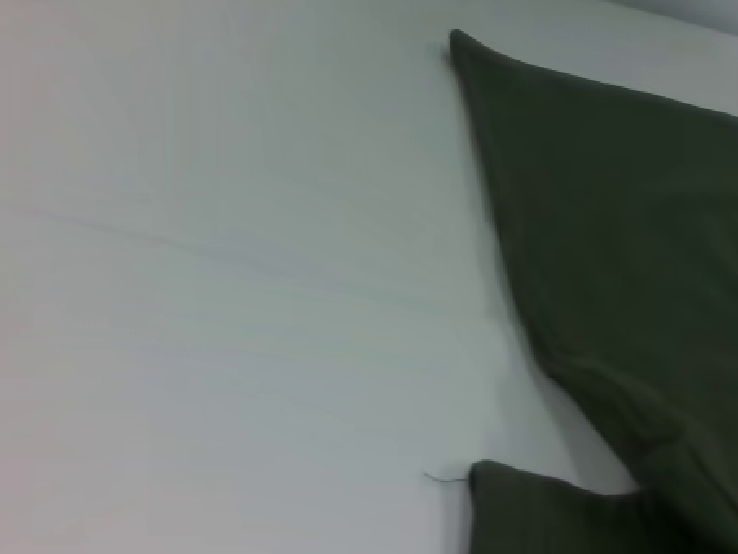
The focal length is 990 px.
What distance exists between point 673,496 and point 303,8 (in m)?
0.416

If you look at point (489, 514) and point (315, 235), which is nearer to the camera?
point (489, 514)

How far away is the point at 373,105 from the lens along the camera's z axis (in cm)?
50.1

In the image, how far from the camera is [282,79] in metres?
0.496

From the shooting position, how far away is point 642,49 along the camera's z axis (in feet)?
2.442

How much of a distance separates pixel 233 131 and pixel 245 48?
0.106 meters

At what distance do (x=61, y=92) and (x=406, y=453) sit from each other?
231mm

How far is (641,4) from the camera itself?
875mm

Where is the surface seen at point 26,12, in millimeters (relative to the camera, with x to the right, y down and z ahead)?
(-165, -128, 475)

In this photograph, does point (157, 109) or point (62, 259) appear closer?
point (62, 259)

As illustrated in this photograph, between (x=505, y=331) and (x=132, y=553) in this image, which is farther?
(x=505, y=331)

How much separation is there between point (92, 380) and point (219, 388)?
0.115ft

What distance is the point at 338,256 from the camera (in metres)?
0.361

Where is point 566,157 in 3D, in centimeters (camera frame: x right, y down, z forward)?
(10.0, -6.1, 50.7)

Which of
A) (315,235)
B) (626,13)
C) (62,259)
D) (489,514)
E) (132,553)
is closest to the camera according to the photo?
(132,553)

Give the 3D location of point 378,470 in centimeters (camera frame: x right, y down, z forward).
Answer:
(0.3, 5.2, 27.0)

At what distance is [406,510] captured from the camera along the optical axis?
0.261 metres

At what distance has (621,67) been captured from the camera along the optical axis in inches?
27.10

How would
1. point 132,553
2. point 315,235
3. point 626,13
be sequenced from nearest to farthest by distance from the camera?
point 132,553 < point 315,235 < point 626,13

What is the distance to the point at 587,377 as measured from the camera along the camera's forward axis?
1.047ft

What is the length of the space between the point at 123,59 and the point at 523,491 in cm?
28.9

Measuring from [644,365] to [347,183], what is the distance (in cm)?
14.1

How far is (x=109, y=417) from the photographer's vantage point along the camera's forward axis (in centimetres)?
25.7
